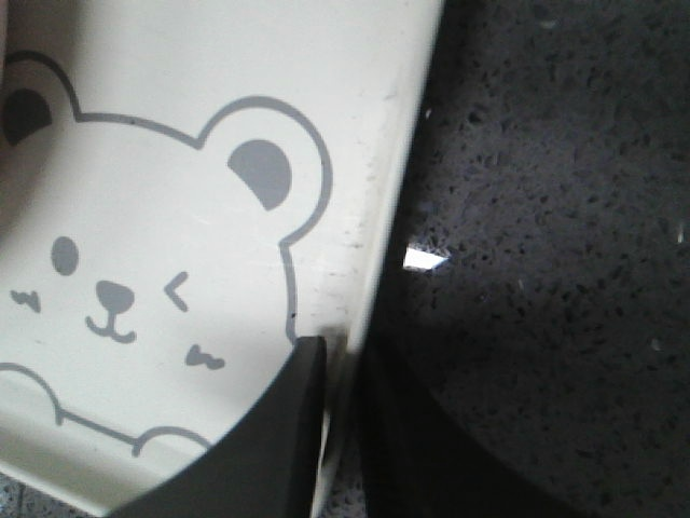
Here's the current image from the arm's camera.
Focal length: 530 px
Operator: Is the surface at x=175, y=262 located more distant from the camera compared to the surface at x=509, y=167?
Robot: Yep
Operator: the depth at the surface at x=373, y=64? Answer in a sentence.
Robot: In this image, the depth of the surface at x=373, y=64 is roughly 11.4 cm.
Operator: The surface at x=380, y=162 — depth? Answer in a sentence.
Robot: The surface at x=380, y=162 appears at a camera distance of 11.6 cm.
Operator: camera to the surface at x=173, y=31 distance pls
Answer in a sentence.
Robot: The distance from the camera to the surface at x=173, y=31 is 12.6 cm.
Operator: How much distance separates the camera from the surface at x=250, y=194? Answer in a sentence.
Robot: Relative to the camera, the surface at x=250, y=194 sits at a depth of 12.5 cm.
Operator: Report the point-to-point distance between the surface at x=528, y=316 and the surface at x=373, y=64. Answer in a sentence.
Robot: distance from the surface at x=528, y=316 to the surface at x=373, y=64 is roughly 6.3 cm
Operator: I'd like to know the distance between the surface at x=173, y=31 and the surface at x=250, y=194. Answer in a sentence.
Robot: The direct distance between the surface at x=173, y=31 and the surface at x=250, y=194 works out to 4.2 cm.
